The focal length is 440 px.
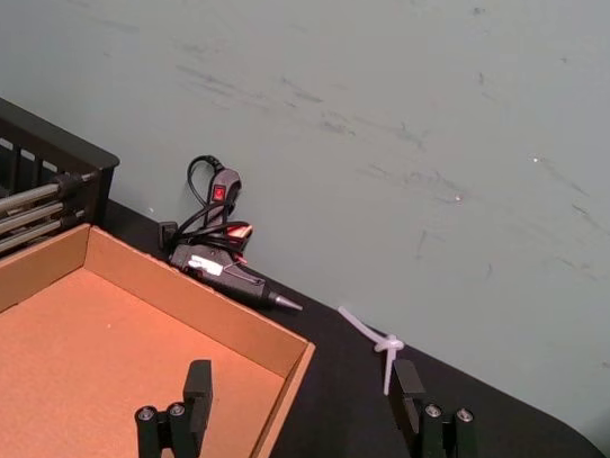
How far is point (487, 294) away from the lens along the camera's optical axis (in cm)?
39.0

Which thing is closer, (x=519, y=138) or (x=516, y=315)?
(x=519, y=138)

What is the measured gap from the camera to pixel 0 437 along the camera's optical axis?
0.22 m

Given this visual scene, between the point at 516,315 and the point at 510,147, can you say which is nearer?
the point at 510,147

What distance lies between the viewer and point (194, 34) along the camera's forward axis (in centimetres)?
38.4

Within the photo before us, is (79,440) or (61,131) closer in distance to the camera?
(79,440)

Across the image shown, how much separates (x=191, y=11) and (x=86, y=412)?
1.058ft

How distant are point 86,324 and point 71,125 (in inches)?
9.70

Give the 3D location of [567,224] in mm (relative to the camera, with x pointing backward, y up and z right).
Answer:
(-354, 3, 206)

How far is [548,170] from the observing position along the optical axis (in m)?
0.34

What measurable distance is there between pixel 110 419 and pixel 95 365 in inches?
1.67

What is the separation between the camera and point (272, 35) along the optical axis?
367 mm

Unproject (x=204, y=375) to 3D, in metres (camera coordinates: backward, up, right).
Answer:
(-0.168, -0.056, -0.039)

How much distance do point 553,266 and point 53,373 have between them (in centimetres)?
37.6

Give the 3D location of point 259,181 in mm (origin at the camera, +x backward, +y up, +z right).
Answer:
(-412, 44, -43)

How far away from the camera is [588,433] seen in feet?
1.35

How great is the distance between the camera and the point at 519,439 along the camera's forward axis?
371 mm

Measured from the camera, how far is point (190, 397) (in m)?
0.16

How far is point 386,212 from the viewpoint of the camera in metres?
0.39

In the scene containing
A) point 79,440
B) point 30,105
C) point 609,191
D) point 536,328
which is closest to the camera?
point 79,440

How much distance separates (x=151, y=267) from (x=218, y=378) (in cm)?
9.9

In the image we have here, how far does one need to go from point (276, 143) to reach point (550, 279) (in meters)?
0.26

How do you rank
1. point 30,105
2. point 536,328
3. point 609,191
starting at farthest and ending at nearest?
point 30,105, point 536,328, point 609,191
